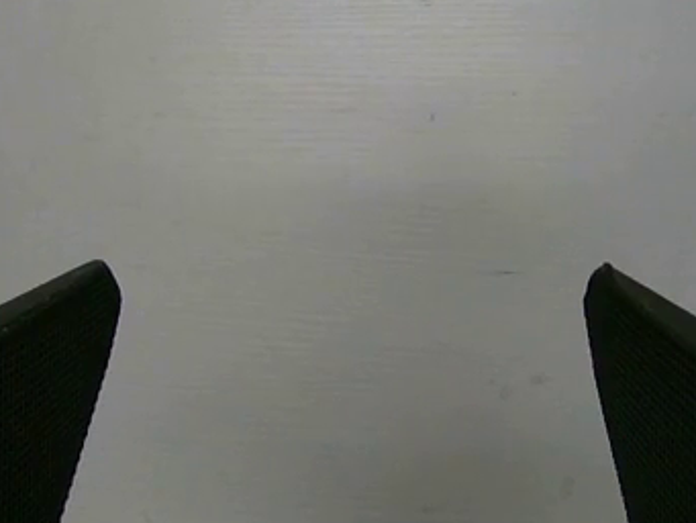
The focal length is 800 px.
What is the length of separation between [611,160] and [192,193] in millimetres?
191

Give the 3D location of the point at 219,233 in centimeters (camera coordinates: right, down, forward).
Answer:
(-5.9, -1.3, 37.3)

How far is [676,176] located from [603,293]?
0.773 feet

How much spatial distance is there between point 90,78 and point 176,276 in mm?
100

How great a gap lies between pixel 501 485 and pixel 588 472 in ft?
0.136

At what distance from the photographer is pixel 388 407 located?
0.380m

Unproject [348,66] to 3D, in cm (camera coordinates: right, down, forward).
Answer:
(0.0, -8.8, 35.4)

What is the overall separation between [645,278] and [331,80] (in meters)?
0.168

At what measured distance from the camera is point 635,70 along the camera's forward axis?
0.342m

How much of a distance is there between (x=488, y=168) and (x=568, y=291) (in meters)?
0.067

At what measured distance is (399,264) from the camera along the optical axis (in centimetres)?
36.8

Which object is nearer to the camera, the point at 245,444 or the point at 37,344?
the point at 37,344

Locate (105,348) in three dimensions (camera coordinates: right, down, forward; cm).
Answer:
(-4.4, 1.6, 14.8)

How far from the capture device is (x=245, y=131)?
363mm

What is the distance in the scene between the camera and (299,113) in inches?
14.15

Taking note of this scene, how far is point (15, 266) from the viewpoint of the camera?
0.384 m

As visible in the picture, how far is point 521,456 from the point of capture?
1.243 feet

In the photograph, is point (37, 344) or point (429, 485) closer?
point (37, 344)

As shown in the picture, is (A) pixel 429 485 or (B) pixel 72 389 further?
(A) pixel 429 485

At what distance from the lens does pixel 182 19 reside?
35.7 cm

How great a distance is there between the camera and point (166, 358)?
38.5 cm
